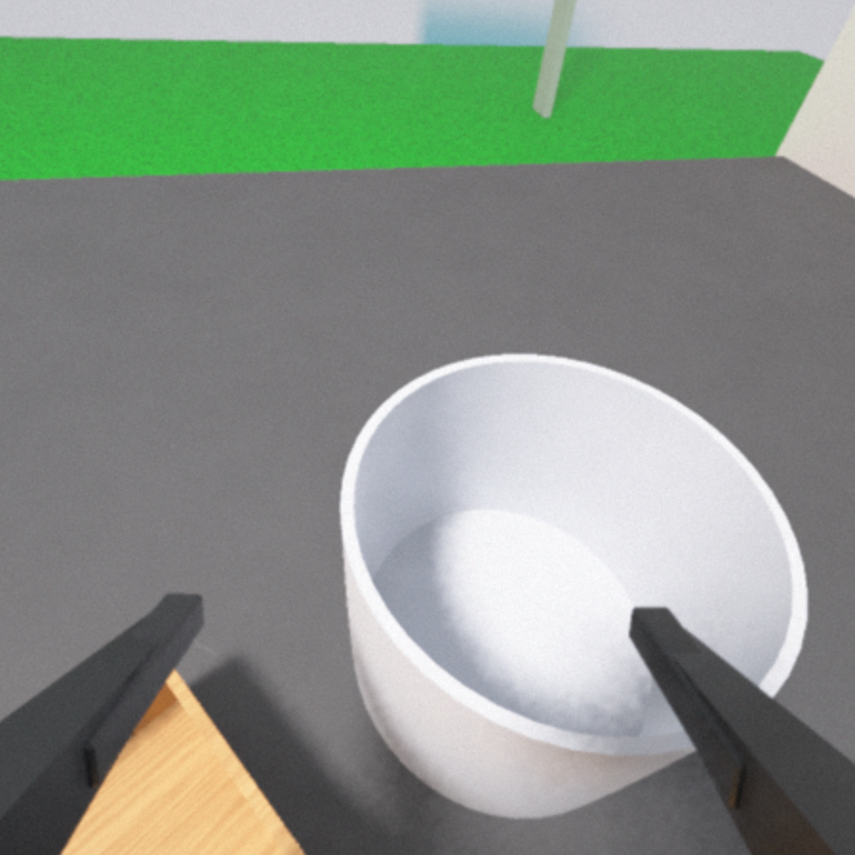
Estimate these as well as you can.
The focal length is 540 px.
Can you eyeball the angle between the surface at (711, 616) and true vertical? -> 1°
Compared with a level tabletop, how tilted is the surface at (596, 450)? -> 89°
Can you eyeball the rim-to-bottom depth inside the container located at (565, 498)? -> 3.8 inches
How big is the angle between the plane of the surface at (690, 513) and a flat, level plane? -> 89°
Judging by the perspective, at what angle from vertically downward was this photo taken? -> 43°
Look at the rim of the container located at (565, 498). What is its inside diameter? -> 4.9 inches
